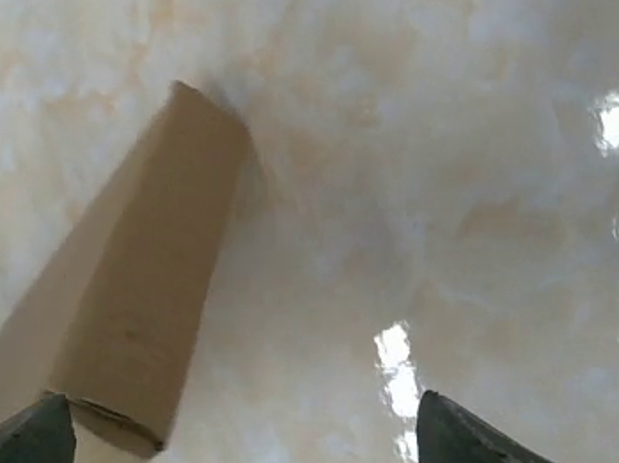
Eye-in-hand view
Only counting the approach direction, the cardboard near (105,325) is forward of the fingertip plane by 1.2 inches.
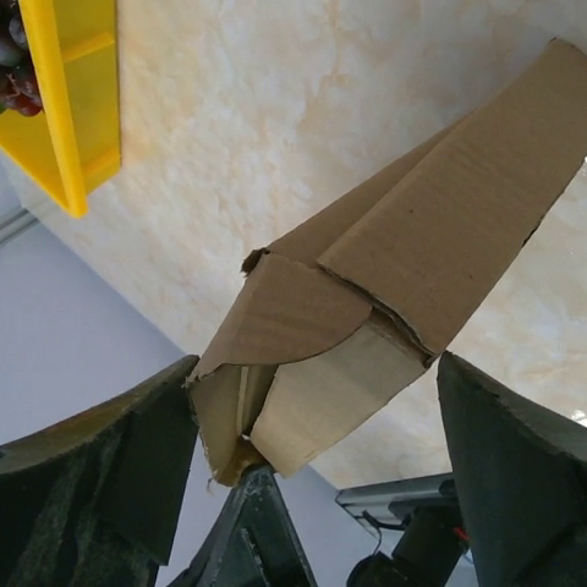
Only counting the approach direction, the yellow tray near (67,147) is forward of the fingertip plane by 8.6 inches.
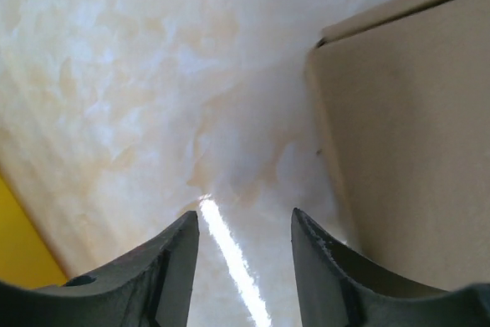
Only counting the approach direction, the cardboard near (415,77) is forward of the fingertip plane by 0.9 inches.
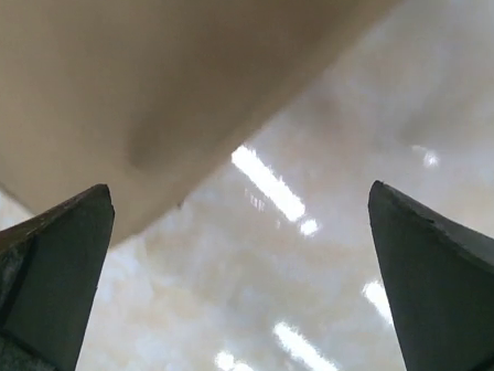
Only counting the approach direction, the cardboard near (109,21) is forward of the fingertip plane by 2.1 inches.
